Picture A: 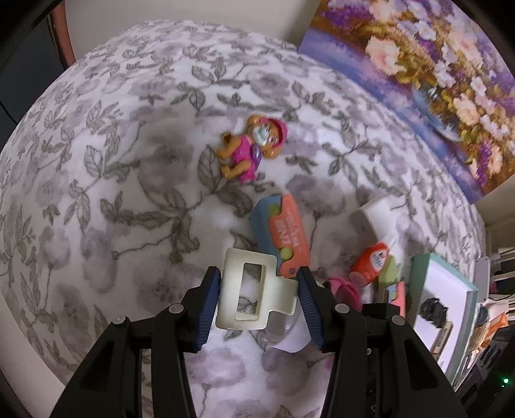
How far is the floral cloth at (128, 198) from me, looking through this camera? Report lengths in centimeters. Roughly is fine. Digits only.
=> 16
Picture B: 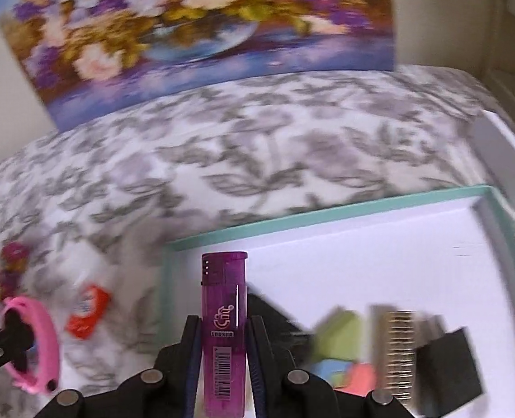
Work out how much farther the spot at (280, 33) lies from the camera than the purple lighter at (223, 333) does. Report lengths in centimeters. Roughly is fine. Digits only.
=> 21
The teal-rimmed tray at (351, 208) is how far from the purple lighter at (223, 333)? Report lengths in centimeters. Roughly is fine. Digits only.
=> 13
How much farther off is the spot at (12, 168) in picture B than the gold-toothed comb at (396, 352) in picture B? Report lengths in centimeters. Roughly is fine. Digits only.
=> 27
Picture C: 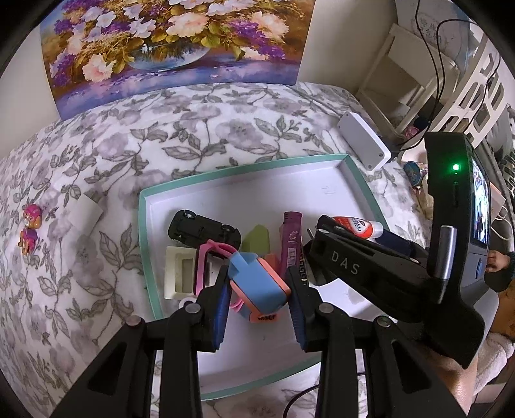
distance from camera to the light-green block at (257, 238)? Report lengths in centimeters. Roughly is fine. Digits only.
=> 21
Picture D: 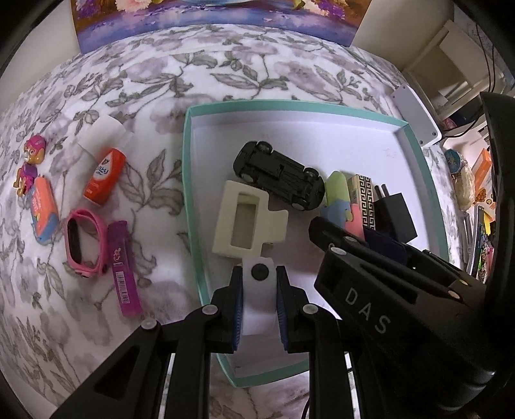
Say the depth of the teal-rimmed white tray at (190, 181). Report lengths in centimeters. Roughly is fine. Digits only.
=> 14
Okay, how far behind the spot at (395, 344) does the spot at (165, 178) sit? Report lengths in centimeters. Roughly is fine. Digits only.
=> 12
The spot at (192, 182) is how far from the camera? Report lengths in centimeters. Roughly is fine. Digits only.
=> 15
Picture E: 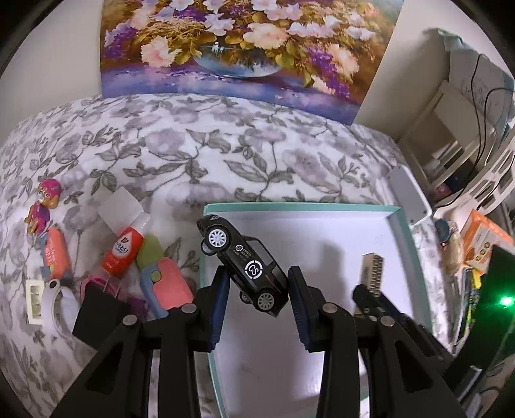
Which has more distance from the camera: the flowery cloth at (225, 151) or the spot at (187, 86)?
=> spot at (187, 86)
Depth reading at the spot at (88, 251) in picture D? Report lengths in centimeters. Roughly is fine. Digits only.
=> 13
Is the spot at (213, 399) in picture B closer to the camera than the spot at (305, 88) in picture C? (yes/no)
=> yes
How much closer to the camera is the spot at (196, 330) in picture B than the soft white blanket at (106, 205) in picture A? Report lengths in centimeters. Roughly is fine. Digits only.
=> 5
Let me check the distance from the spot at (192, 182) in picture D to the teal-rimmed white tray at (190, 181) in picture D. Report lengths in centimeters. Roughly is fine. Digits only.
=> 1
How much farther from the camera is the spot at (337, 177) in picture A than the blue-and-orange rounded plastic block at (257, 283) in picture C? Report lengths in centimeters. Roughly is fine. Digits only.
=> 11
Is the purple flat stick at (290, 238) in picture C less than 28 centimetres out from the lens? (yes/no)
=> yes
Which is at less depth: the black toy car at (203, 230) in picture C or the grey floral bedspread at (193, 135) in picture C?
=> black toy car
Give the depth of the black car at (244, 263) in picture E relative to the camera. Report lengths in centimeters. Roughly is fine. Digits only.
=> 10
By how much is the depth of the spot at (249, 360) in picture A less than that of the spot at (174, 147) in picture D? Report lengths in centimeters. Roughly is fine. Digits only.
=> 2
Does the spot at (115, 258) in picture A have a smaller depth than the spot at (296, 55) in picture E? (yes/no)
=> yes
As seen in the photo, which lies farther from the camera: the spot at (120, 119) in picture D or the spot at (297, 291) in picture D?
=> spot at (120, 119) in picture D
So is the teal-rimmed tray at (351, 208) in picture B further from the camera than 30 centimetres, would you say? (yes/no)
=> no
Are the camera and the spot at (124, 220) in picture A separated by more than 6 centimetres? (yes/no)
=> yes
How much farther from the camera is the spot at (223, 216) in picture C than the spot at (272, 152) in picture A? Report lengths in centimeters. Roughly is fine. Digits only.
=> 4
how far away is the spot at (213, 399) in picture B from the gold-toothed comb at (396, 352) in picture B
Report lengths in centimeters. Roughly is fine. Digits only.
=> 12
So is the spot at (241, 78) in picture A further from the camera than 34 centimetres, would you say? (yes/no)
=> no
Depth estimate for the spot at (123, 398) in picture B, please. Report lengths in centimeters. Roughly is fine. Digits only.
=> 6
